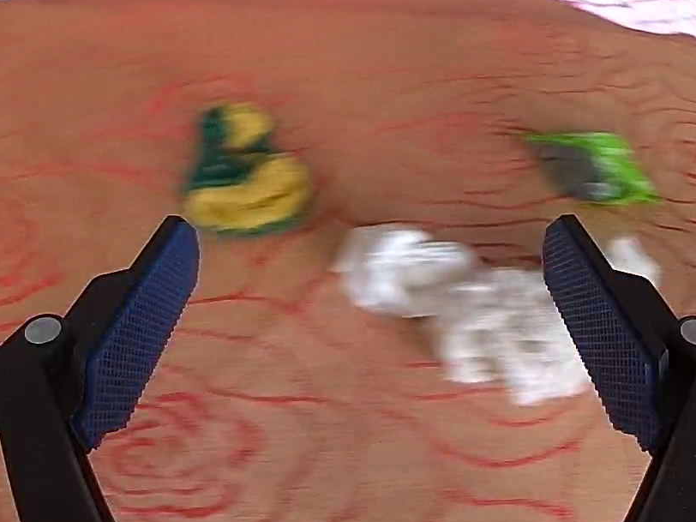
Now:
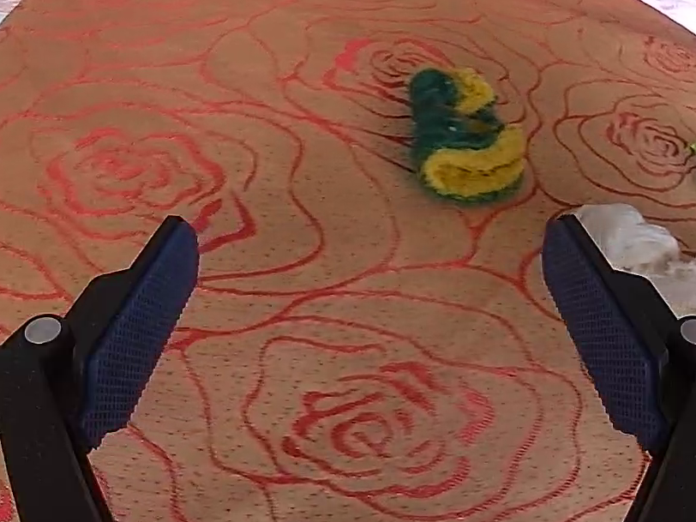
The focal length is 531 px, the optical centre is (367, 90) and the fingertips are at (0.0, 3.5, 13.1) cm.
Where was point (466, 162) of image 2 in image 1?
[224, 199]
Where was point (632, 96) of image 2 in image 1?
[472, 93]
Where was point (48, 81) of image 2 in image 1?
out of view
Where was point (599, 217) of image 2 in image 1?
[355, 242]
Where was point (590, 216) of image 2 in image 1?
[354, 239]
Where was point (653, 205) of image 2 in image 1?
[480, 210]
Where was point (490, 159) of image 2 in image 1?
[252, 192]
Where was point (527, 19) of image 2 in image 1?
[369, 30]
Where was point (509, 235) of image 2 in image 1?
[293, 263]
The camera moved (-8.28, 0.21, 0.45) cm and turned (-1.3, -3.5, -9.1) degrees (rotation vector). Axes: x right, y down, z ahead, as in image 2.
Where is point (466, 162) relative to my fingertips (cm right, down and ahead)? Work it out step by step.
In image 1: (224, 199)
Lens distortion: small
Corrected for the turn = (224, 199) rotated by (1.3, 3.5, 9.1) degrees = (245, 164)
Parallax in x = 245 - 466 = -221 px
Pixels from centre = 245 - 367 = -122 px
Depth = (focal length × move right - pixels from centre × move ahead) / parallax = (531 × (-8.28) - (-122) × 0.45) / (-221) = (-4396.68 - (-54.9)) / (-221) = -4341.78 / (-221) = 19.6 cm
Right of the camera = (x - centre x) × depth / focal length = (466 - 367) × 19.6 / 531 = 3.7 cm
Down from the camera = (y - centre y) × depth / focal length = (162 - 90) × 19.6 / 531 = 2.7 cm
From the fingertips = (right, down, depth) - fingertips = (3.7, 2.7, 19.6) - (0.0, 3.5, 13.1) = (3.7, -0.8, 6.5) cm
Is that point where the fingertips would close? no
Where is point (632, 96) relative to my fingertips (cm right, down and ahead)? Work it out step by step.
In image 1: (472, 93)
Lens distortion: too large to triangulate
Depth ≈ 29.5 cm
Right of the camera ≈ 16.1 cm
Down from the camera ≈ 0.4 cm
From the fingertips = (right, down, depth) - fingertips = (16.1, 0.4, 29.5) - (0.0, 3.5, 13.1) = (16.1, -3.1, 16.4) cm
Is that point where the fingertips would close? no
